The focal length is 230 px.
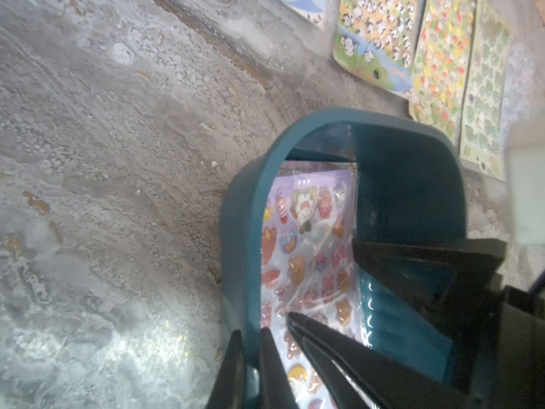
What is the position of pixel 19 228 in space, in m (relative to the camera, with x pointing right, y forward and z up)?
(-0.115, 0.093, -0.010)

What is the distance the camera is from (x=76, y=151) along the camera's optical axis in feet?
0.34

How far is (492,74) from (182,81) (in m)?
0.40

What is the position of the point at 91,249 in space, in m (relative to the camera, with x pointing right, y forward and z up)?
(-0.092, 0.107, -0.021)

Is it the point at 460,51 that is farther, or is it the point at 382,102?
the point at 460,51

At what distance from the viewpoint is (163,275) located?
4.91 inches

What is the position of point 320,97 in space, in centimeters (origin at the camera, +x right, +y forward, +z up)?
(3.6, 18.2, 7.7)

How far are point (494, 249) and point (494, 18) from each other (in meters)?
0.35

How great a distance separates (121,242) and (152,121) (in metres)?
0.06

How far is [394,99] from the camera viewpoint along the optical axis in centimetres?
22.8

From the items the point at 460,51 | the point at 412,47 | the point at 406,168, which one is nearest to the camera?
the point at 406,168

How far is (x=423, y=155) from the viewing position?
14.8cm

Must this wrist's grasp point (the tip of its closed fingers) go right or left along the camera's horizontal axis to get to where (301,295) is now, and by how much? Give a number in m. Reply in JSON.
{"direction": "right", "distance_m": 0.026}

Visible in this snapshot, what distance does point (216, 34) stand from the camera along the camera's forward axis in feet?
0.46

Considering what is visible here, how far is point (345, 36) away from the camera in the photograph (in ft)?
0.63

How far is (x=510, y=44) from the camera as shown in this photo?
1.150ft

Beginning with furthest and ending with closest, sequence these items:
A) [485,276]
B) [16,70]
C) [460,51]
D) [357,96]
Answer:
[460,51] > [357,96] > [485,276] > [16,70]

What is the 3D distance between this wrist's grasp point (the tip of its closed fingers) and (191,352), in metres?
0.07

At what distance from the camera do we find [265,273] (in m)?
0.13

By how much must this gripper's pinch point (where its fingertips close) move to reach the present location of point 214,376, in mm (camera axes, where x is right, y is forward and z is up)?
(-28, 47, -50)

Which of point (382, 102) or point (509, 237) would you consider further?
point (509, 237)

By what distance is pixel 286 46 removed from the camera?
16.5cm

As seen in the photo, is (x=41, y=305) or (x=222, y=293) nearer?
(x=41, y=305)

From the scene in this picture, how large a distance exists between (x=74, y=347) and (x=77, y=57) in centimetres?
13.4

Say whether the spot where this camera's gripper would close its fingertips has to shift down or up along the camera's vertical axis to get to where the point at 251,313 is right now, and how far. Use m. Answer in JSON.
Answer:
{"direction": "up", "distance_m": 0.017}

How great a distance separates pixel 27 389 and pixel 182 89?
15.9 centimetres

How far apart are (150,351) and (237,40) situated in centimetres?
18.3
